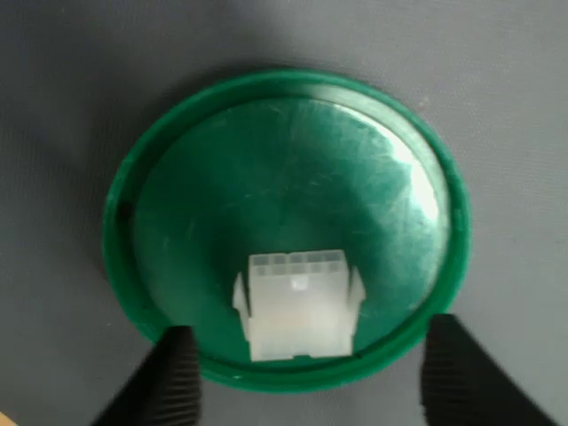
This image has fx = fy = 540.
Going by the picture alone, is the green lid at (284, 133) up or down from the white terminal at (297, 306)? One word.
Answer:
up
Is the white terminal at (297, 306) narrow enough for a 6 centimetres grip?
Answer:
yes
